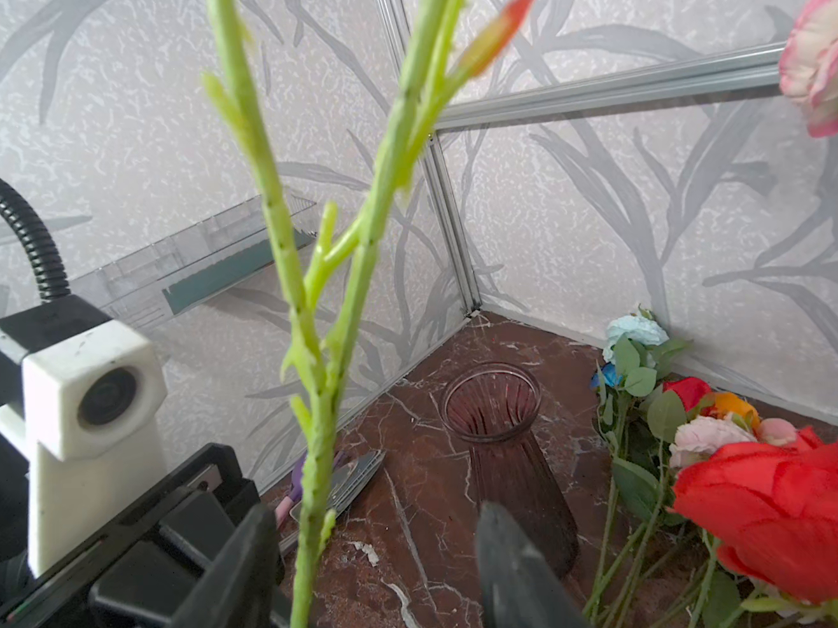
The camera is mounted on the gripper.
| Euclidean distance to the dark vase from fingertips (mm) | 386 |
| tool tip to the red rose at [805, 509] along axis (mm) | 39 |
| lateral correction for the red rose at [805, 509] | right |
